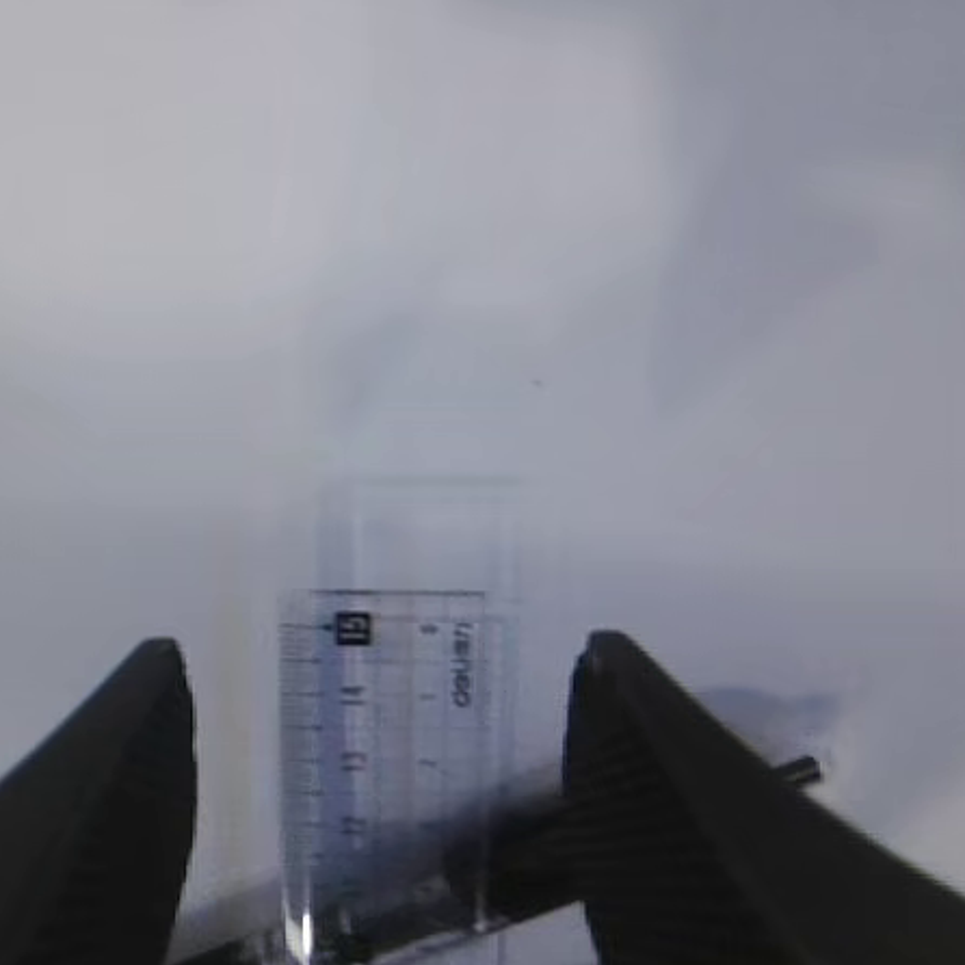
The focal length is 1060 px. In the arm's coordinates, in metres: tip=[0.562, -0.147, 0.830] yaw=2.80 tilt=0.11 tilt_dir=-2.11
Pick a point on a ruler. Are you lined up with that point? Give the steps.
Ruler: pixel (386, 780)
Spot straight below the gripper: (364, 532)
Offset right in the picture ~ 0.003 m
Offset up in the picture ~ -0.039 m
Picture right, in the arm's axes = (cos(yaw), sin(yaw)) = (cos(2.80), sin(2.80)) = (-0.942, 0.335)
Picture up, in the arm's axes = (-sin(yaw), cos(yaw)) = (-0.335, -0.942)
Move = offset right * picture right + offset up * picture up = 0.003 * (-0.942, 0.335) + (-0.039) * (-0.335, -0.942) = (0.010, 0.038) m
Goal = tip + move = (0.562, -0.147) + (0.010, 0.038) = (0.572, -0.109) m
Length of the move = sqrt(0.010**2 + 0.038**2) = 0.039 m
Lined up (within 0.02 m)? 0.039 >= 0.02, so no
